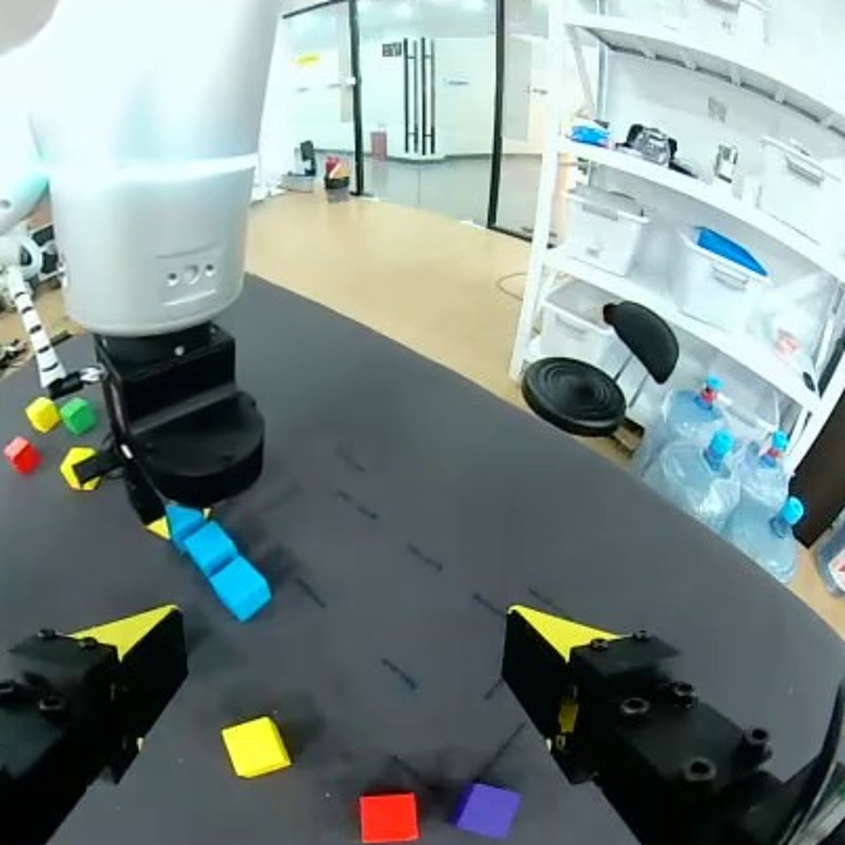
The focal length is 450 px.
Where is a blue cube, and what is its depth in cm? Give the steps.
Location: (236, 583)
Endpoints: (224, 567), (260, 609)
Span in the image = √((260 − 224)² + (609 − 567)²) = 55 px
Physical span ≈ 3.9 cm
Distance from the camera = focal length × physical span ÷ span in the image = 450 × 3.9 ÷ 55 = 31.9 cm
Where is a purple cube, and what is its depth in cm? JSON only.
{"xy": [488, 808], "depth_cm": 18.4}
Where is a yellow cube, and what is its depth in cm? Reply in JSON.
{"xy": [255, 747], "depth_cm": 21.4}
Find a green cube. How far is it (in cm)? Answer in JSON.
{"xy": [78, 415], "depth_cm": 44.2}
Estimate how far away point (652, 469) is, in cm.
100.7
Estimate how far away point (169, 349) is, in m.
0.206
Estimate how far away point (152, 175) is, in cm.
13.1
